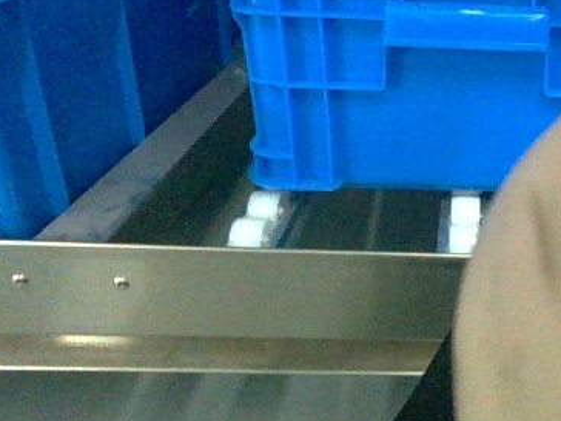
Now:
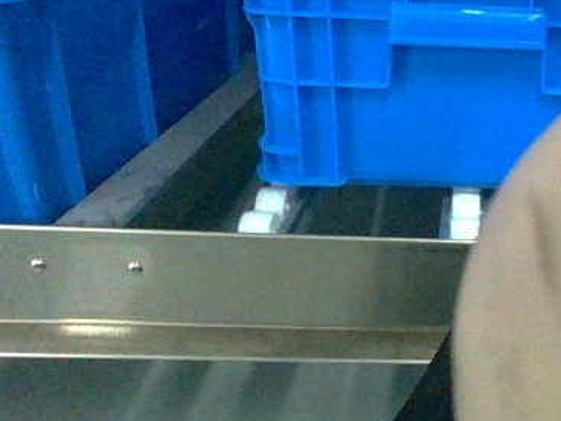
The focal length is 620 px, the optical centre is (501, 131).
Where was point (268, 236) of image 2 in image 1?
[259, 250]
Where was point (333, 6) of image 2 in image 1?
[324, 6]
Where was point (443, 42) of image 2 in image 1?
[440, 44]
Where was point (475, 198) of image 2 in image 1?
[474, 201]
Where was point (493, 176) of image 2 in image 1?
[493, 179]
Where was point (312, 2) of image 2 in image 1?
[302, 1]
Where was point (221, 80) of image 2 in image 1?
[212, 73]
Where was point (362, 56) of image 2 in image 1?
[356, 57]
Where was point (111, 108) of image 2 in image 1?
[95, 110]
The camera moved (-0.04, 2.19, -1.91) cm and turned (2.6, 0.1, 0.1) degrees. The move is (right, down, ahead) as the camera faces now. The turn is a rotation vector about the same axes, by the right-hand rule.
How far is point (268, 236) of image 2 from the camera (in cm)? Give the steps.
Match in image 1: (259, 250)
Lens distortion: small
Corrected for the turn = (259, 250) rotated by (-2.6, -0.1, -0.1) degrees = (256, 280)
Parallax in y = 280 - 236 = 44 px
Pixels from centre = 280 - 131 = 149 px
Depth = (focal length × move down - pixels from centre × move ahead) / parallax = (620 × 2.19 - 149 × (-1.91)) / 44 = (1357.8 - (-284.59)) / 44 = 1642.39 / 44 = 37.3 cm
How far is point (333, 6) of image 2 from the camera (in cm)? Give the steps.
Match in image 1: (324, 6)
Lens distortion: small
Corrected for the turn = (324, 6) rotated by (-2.6, -0.1, -0.1) degrees = (324, 35)
Parallax in y = 35 - 6 = 29 px
Pixels from centre = 35 - 131 = -96 px
Depth = (focal length × move down - pixels from centre × move ahead) / parallax = (620 × 2.19 - (-96) × (-1.91)) / 29 = (1357.8 - 183.36) / 29 = 1174.44 / 29 = 40.5 cm
